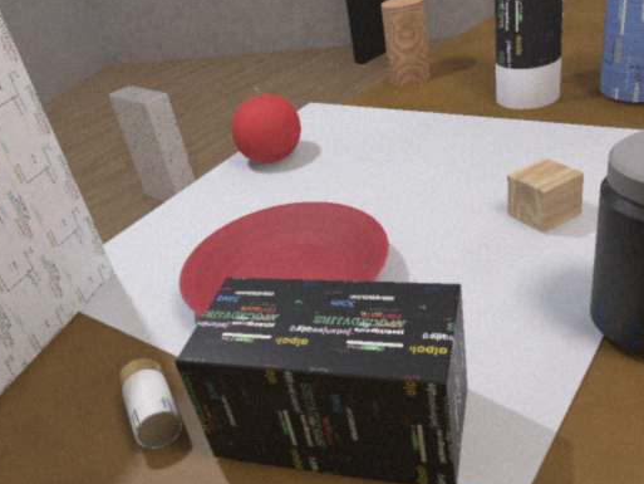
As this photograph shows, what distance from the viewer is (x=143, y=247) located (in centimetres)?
52.9

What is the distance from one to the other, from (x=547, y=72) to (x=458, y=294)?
1.281 feet

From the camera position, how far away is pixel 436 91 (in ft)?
2.310

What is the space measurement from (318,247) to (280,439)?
7.71 inches

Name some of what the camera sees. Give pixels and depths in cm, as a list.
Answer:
- cylinder (406, 39): 70.4 cm
- block (545, 194): 42.7 cm

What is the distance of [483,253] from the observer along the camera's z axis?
1.439ft

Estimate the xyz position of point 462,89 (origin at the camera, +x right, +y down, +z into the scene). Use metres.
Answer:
(0.153, -0.166, 0.693)

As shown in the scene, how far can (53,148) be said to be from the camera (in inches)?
17.09

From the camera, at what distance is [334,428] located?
28.6 cm

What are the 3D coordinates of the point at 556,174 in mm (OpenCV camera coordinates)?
(162, -47, 441)

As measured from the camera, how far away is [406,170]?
560 mm

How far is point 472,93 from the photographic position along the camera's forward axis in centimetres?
67.9

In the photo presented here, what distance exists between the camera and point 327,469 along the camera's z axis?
1.005 feet
